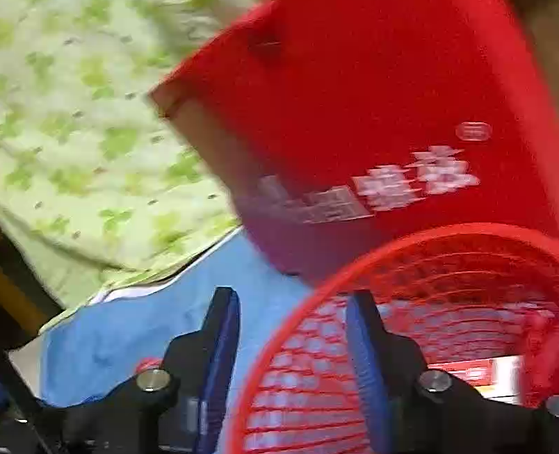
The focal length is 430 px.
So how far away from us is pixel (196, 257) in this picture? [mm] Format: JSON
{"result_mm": 1046}
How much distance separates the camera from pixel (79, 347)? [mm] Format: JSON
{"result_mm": 900}
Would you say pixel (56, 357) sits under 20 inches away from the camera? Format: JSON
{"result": false}
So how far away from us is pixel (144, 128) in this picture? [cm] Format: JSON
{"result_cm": 114.3}
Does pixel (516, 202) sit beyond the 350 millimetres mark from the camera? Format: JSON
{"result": false}
